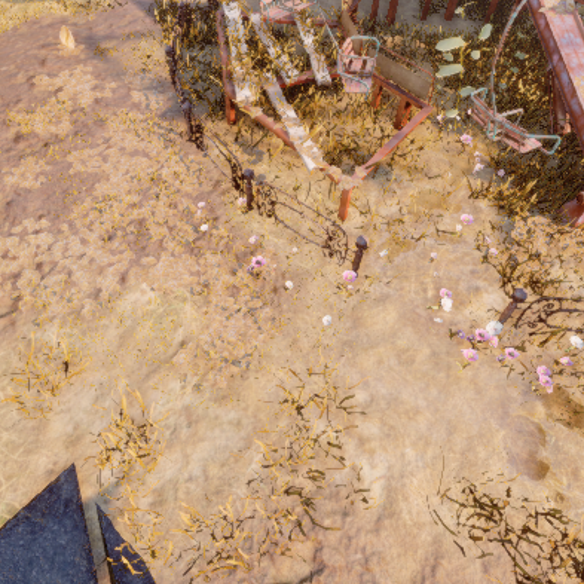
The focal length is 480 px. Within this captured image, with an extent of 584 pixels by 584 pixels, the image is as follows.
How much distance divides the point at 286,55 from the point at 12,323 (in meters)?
6.62

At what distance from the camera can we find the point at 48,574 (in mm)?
4427

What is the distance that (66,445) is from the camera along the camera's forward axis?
214 inches

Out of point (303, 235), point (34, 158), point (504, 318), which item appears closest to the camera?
point (504, 318)

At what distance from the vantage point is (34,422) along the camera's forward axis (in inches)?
218

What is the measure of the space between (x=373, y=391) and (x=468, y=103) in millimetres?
6806

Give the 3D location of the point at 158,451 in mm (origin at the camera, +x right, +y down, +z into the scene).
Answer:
(-1512, 1778, 5384)

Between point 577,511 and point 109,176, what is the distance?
7687 mm

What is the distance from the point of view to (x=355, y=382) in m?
5.76

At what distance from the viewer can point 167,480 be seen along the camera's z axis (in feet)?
17.1

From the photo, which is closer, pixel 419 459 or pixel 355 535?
pixel 355 535

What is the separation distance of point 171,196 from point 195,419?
3.61 metres

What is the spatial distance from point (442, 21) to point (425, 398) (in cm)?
1168

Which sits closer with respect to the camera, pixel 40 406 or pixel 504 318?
pixel 40 406

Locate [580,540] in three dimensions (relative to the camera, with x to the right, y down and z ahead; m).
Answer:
(2.85, 2.45, 4.90)

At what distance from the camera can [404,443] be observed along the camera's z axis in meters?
5.34

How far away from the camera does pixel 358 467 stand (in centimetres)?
518

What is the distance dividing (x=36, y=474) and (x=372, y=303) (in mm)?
4466

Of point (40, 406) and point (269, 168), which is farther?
point (269, 168)

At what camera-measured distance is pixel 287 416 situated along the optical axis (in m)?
5.44

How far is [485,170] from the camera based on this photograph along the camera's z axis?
8.33m

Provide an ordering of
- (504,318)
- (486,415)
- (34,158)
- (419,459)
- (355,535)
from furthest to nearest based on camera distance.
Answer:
1. (34,158)
2. (504,318)
3. (486,415)
4. (419,459)
5. (355,535)

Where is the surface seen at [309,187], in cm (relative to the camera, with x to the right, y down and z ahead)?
(27, -163, 734)
